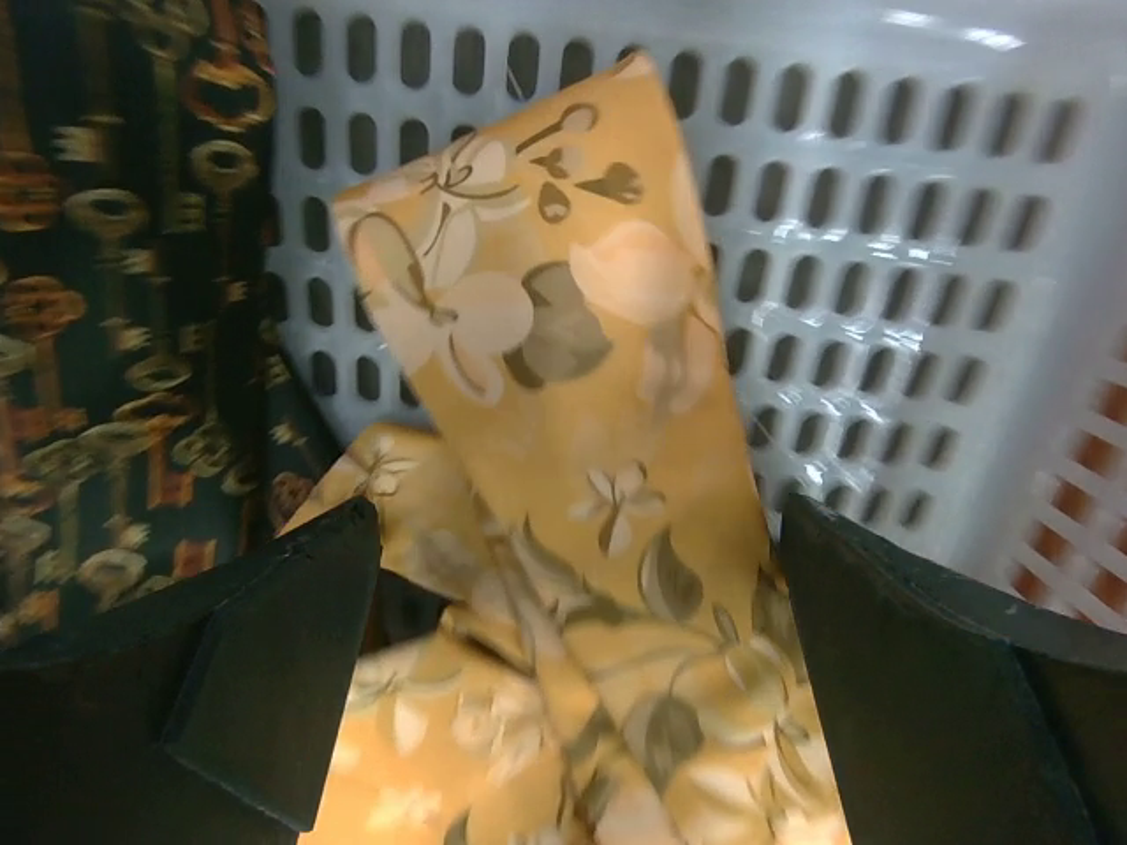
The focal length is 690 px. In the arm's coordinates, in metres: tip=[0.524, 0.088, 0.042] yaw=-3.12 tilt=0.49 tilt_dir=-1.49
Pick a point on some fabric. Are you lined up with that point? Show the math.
Fabric: pixel (608, 687)
Going straight down, the gripper lands at: (576, 512)
Offset right in the picture ≈ 0.007 m
Offset up in the picture ≈ -0.027 m
Picture right, in the arm's axes = (cos(yaw), sin(yaw)) = (cos(-3.12), sin(-3.12)) = (-1.000, -0.022)
Picture up, in the arm's axes = (-sin(yaw), cos(yaw)) = (0.022, -1.000)
Move = offset right * picture right + offset up * picture up = 0.007 * (-1.000, -0.022) + (-0.027) * (0.022, -1.000) = (-0.008, 0.027) m
New position = tip + move = (0.524, 0.088) + (-0.008, 0.027) = (0.516, 0.115) m
Length of the move = sqrt((-0.008)^2 + 0.027^2) = 0.028 m
Lined up (within 0.02 m)? 0.028 >= 0.02, so no
